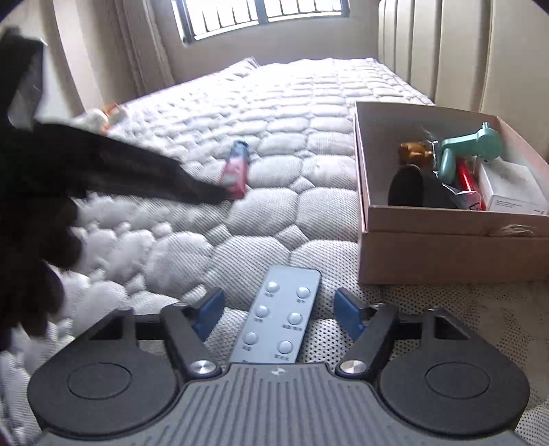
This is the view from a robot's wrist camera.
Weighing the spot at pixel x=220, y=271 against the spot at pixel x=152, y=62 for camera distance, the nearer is the spot at pixel x=220, y=271.
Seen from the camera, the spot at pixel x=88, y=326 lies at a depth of 17 centimeters.
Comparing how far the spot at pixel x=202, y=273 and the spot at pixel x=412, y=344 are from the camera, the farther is the spot at pixel x=202, y=273.
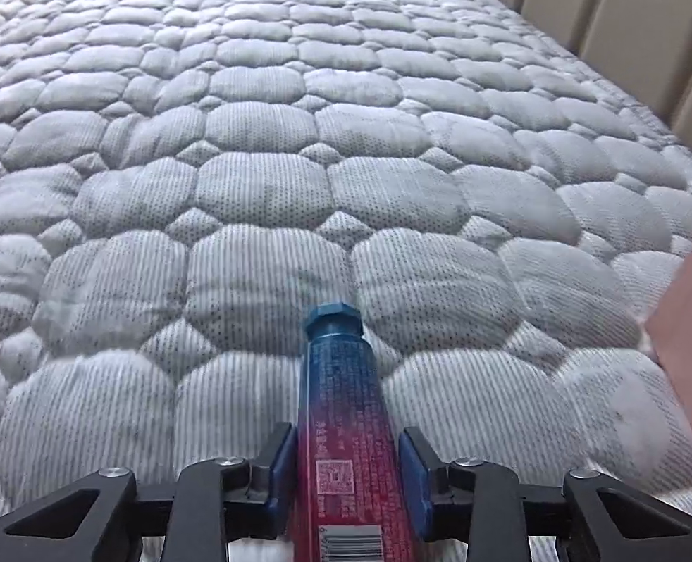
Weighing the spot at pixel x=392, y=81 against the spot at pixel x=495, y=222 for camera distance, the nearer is the spot at pixel x=495, y=222.
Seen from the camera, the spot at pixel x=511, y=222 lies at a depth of 27 centimeters.
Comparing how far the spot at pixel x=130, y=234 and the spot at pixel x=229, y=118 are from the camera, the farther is the spot at pixel x=229, y=118.
